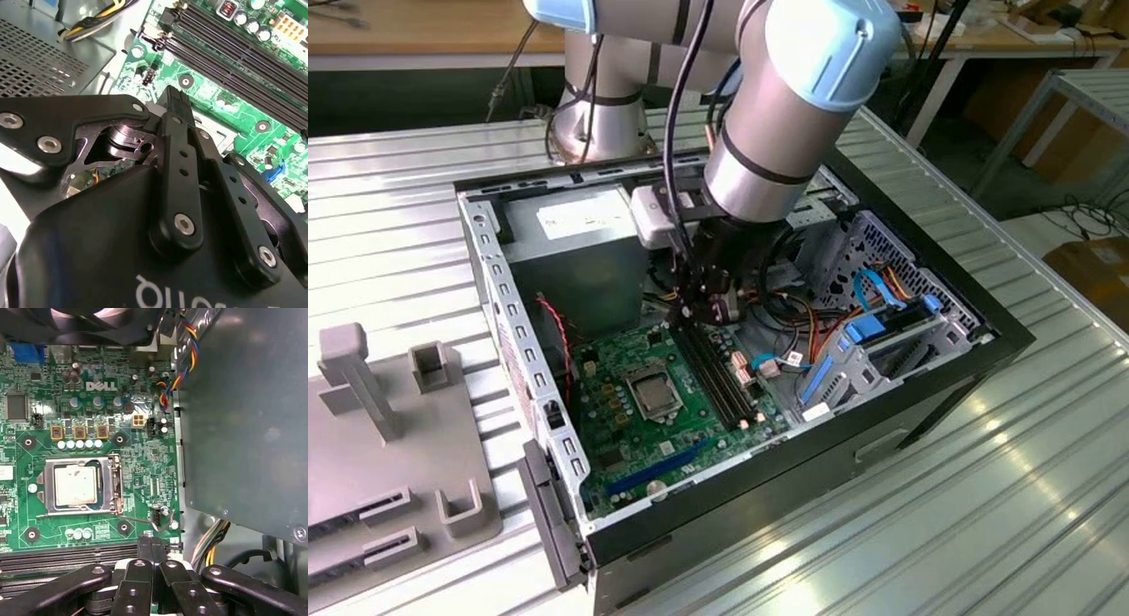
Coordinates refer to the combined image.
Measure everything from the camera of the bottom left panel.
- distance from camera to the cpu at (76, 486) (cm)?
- 20.5 cm
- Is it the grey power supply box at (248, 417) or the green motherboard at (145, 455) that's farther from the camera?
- the green motherboard
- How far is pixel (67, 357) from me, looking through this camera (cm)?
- 20.5 cm
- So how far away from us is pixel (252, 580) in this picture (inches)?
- 4.0 in
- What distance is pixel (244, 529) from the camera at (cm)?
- 25.0 cm
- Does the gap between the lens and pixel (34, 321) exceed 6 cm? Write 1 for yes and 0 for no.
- 1
